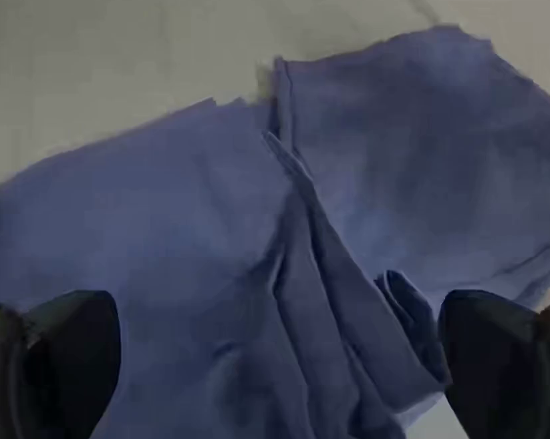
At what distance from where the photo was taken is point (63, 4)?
0.198 metres

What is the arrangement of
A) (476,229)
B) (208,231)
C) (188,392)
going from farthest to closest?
(476,229), (208,231), (188,392)

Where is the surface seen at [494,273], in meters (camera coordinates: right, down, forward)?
(0.120, 0.035, 0.190)

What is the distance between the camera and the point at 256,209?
0.573 ft

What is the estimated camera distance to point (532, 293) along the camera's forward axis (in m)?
0.192

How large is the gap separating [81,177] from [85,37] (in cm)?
9.8

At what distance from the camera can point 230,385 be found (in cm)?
15.1

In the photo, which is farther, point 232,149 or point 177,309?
point 232,149

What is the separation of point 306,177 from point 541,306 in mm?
167

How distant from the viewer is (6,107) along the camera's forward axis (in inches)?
6.62

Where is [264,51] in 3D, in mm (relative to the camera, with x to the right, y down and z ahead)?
(-7, -102, 215)

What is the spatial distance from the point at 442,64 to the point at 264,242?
7.13 inches

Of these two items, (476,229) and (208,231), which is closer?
(208,231)

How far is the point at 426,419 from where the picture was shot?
0.168m

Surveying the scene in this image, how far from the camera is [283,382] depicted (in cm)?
15.0

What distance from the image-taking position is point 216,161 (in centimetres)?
17.9

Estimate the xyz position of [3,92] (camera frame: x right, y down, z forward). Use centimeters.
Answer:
(-15.4, -6.3, 17.0)

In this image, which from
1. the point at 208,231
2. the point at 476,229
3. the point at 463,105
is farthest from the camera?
the point at 463,105

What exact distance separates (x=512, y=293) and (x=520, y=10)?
1.092 ft

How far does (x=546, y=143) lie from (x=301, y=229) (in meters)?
0.192

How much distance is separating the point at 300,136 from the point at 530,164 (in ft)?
0.518

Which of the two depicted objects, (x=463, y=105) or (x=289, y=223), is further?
(x=463, y=105)

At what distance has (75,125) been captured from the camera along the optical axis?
0.174m
